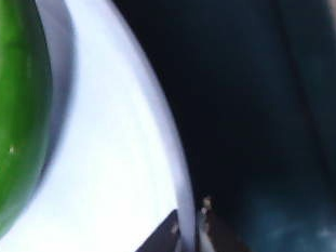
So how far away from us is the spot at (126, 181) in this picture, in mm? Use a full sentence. The spot at (126, 181) lies at roughly 149 mm from the camera.
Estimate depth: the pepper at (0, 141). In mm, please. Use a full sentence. The pepper at (0, 141) appears at a camera distance of 147 mm.
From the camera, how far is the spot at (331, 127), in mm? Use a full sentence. The distance from the camera to the spot at (331, 127) comes out to 132 mm.
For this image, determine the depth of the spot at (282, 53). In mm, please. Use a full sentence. The estimated depth of the spot at (282, 53) from the camera is 136 mm.
